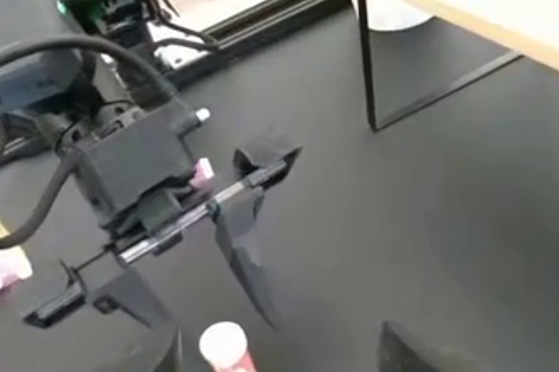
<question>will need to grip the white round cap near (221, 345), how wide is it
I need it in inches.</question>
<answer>About 1.0 in</answer>
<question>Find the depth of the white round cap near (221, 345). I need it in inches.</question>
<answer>About 12.3 in</answer>
